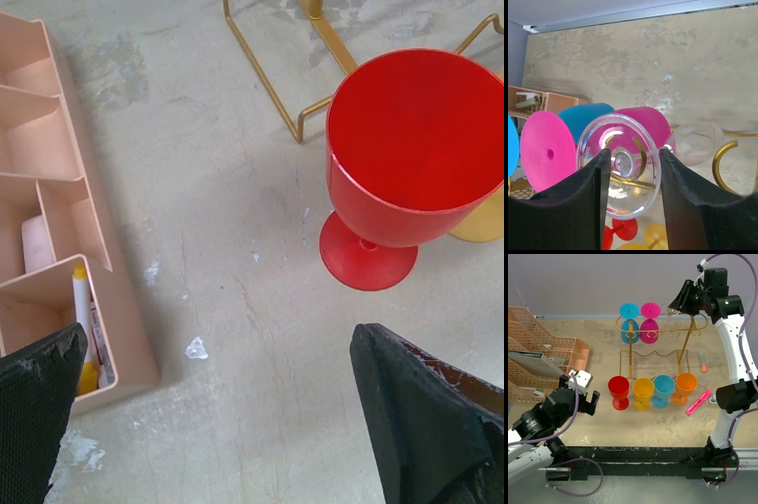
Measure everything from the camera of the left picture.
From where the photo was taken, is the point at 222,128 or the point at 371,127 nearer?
the point at 371,127

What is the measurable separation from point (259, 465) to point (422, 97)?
258mm

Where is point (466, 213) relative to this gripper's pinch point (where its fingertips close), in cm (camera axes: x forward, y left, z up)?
(4.1, -9.8, 4.2)

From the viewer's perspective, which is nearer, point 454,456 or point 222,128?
point 454,456

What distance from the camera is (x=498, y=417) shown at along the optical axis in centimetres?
7.5

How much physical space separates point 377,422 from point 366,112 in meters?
0.16

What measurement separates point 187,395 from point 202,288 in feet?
0.27

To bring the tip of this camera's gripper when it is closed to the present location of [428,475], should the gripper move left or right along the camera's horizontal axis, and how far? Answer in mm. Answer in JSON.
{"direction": "right", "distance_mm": 48}

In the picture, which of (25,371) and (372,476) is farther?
(372,476)

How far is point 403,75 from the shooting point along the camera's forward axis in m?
0.22

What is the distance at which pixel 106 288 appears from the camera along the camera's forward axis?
295mm

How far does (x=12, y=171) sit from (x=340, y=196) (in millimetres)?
283

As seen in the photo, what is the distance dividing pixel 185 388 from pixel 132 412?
0.04 m

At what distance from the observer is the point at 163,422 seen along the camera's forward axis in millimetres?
329

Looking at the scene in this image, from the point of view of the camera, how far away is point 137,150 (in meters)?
0.39

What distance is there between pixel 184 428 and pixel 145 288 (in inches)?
4.33

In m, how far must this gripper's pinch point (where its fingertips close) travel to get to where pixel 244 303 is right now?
0.20

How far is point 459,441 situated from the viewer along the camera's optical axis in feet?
0.28

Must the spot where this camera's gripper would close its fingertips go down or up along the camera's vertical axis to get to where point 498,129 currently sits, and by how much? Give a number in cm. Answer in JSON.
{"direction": "up", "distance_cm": 8.3}

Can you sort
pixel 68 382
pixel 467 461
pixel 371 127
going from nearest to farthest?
pixel 467 461 → pixel 68 382 → pixel 371 127

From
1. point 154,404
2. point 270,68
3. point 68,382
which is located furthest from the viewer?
point 270,68

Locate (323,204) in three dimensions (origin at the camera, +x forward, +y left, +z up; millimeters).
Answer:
(365, -58, 38)

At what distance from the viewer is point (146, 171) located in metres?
0.39

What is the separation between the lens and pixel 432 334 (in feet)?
1.08

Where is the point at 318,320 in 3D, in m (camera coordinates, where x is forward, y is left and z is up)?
(0.340, -0.050, -0.052)

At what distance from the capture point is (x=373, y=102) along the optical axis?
229 millimetres

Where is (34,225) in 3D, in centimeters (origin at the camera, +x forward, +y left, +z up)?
(32.8, 15.9, 1.9)
